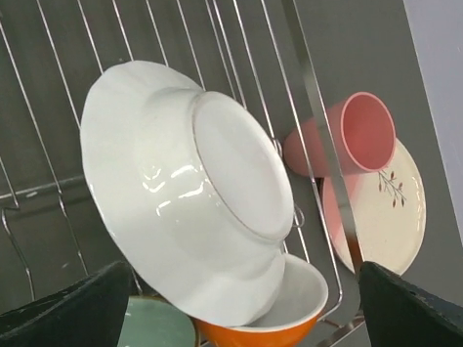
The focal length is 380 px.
Between the white dish at 387,198 and the rack at 159,20, which is at greater depth?
The white dish
For a two-finger grasp, how wide is the white bowl at 188,181? No need to be exact.
0.20 meters
